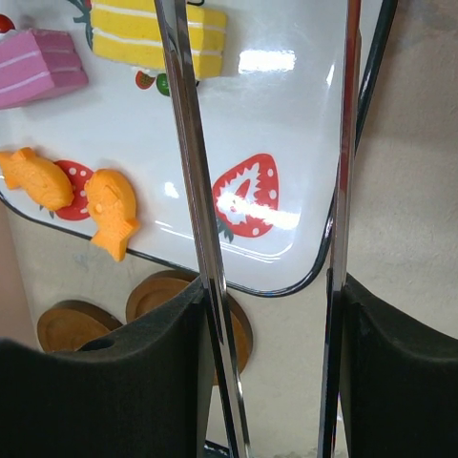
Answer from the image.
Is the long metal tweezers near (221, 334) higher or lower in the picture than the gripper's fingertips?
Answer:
In the picture, the long metal tweezers near (221, 334) appears lower than the gripper's fingertips.
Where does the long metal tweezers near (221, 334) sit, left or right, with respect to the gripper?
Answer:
I'd say left.
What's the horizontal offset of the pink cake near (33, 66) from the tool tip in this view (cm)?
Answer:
13.9 cm left to line up with the pink cake near (33, 66).
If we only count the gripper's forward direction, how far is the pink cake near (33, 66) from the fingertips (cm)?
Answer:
The pink cake near (33, 66) is 12.7 cm ahead.
